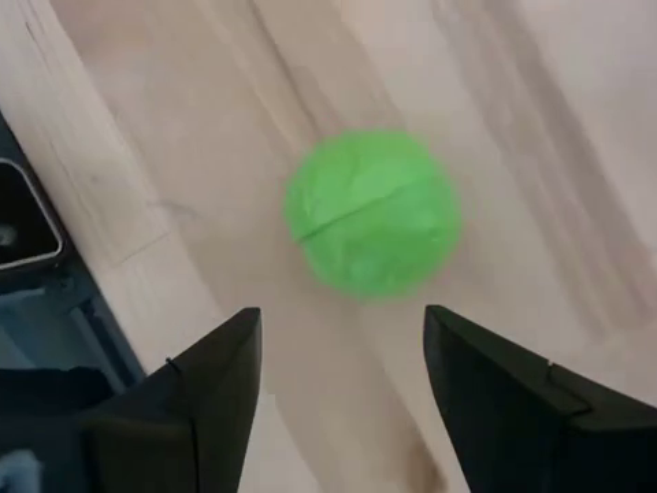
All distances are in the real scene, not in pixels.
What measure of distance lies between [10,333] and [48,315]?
0.076ft

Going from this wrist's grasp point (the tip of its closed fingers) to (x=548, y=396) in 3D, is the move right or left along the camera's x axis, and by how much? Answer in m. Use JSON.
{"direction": "right", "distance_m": 0.028}

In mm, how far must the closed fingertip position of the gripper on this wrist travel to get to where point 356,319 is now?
55

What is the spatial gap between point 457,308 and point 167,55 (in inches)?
5.48

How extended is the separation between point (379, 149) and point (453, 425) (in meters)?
0.070

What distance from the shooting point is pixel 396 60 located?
14.9cm

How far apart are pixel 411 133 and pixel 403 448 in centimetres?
11.5

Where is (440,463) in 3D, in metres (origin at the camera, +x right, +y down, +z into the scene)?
(0.041, 0.080, 0.166)

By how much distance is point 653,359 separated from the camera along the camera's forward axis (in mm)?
150

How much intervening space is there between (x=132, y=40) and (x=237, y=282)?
0.326ft

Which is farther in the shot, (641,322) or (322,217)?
(641,322)

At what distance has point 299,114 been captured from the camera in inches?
6.14

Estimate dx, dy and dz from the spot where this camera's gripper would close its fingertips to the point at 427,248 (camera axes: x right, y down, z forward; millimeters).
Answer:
(23, -19, 11)

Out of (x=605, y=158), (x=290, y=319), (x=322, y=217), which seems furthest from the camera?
(x=290, y=319)

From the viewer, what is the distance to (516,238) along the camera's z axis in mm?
151

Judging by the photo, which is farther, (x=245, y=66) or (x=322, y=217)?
(x=245, y=66)

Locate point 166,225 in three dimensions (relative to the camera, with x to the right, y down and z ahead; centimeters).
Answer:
(-6.3, -0.8, 16.9)

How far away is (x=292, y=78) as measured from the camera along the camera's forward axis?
15.5cm

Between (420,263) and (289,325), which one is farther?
(289,325)

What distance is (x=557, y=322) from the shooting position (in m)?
0.153

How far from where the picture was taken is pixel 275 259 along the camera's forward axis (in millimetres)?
165

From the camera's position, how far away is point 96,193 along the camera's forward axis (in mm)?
172

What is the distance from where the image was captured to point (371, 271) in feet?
0.393

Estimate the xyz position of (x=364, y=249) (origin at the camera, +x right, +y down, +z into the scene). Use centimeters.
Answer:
(0.9, 0.1, 11.8)

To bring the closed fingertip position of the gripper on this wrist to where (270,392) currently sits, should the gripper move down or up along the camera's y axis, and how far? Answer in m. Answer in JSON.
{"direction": "down", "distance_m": 0.038}

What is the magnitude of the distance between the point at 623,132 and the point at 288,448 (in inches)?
6.31

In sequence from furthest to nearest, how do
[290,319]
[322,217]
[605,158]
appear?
[290,319]
[605,158]
[322,217]
